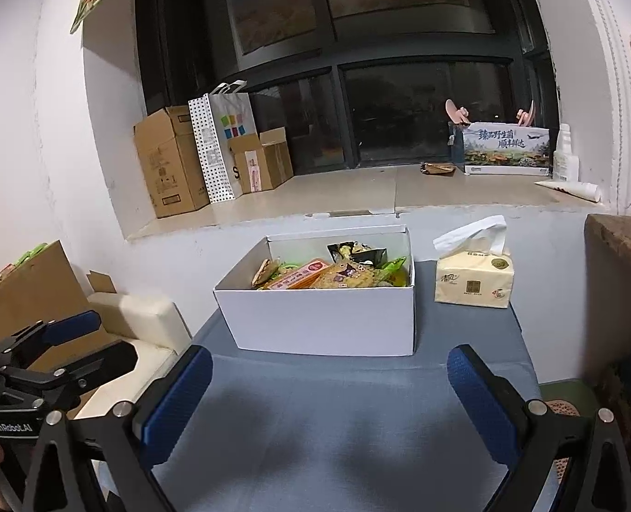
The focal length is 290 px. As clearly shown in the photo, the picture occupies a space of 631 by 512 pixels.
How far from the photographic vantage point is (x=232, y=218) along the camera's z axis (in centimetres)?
73.3

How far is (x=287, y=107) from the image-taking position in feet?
3.457

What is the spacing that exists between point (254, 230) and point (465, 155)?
0.630 meters

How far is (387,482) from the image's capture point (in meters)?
0.213

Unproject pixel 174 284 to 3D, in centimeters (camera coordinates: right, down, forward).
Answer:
(-47.7, 9.3, 87.0)

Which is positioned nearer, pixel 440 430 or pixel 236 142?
pixel 440 430

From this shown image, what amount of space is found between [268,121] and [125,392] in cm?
115.5

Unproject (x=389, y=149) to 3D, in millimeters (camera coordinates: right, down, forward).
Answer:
(284, -414, 1022)

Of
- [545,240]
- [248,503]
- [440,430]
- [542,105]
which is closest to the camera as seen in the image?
[248,503]

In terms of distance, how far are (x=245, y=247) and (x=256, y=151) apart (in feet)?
1.286

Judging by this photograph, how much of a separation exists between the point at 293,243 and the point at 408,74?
32.10 inches

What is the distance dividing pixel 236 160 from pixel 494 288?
88.7 cm

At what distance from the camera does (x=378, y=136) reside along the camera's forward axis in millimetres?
1014

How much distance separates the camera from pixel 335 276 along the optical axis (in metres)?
0.418

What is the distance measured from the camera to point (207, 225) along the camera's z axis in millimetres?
725

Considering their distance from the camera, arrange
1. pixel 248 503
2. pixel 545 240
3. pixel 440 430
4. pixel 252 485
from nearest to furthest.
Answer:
1. pixel 248 503
2. pixel 252 485
3. pixel 440 430
4. pixel 545 240

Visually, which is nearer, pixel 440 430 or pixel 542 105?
pixel 440 430

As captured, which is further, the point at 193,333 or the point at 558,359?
the point at 193,333

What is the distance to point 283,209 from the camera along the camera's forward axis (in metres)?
0.707

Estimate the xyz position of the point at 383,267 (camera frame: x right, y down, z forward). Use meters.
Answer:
(0.112, 0.019, 0.456)

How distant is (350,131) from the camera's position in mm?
1019

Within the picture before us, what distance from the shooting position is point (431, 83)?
2.781 ft

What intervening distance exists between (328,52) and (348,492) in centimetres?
120.3
